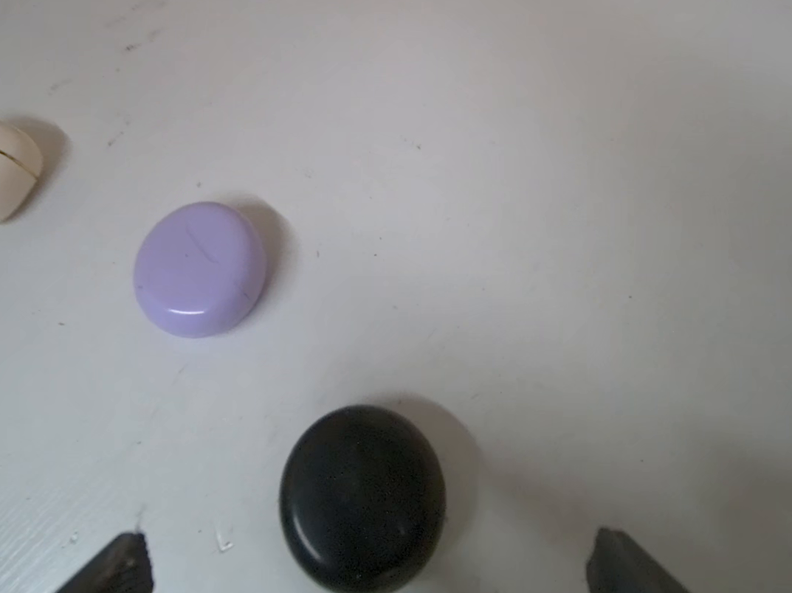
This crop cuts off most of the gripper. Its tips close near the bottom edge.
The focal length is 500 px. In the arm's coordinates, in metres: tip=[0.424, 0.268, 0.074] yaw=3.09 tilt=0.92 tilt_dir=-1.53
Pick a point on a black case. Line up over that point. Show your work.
Black case: at (362, 500)
Where the gripper would land: (382, 553)
Offset right in the image ≈ -0.006 m
Offset up in the image ≈ 0.013 m
Image right, in the arm's axes = (cos(yaw), sin(yaw)) = (cos(3.09), sin(3.09)) = (-0.999, 0.052)
Image up, in the arm's axes = (-sin(yaw), cos(yaw)) = (-0.052, -0.999)
Move = offset right · image right + offset up · image up = -0.006 · (-0.999, 0.052) + 0.013 · (-0.052, -0.999) = (0.005, -0.013) m
Goal = tip + move = (0.424, 0.268) + (0.005, -0.013) = (0.429, 0.255) m
Distance to move = √(0.005² + (-0.013)²) = 0.014 m
Already lined up (within 0.02 m)? 0.014 < 0.02, so yes
